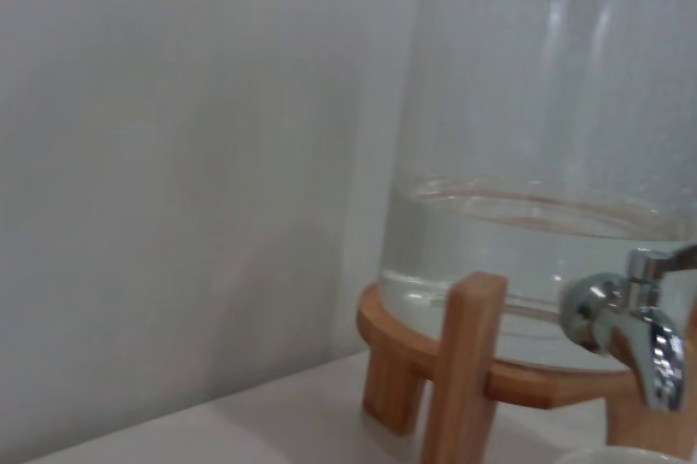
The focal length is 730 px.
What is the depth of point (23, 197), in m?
0.351
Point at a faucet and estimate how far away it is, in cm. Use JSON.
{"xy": [613, 316], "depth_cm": 28.5}
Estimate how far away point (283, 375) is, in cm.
52.7
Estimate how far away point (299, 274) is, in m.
0.504
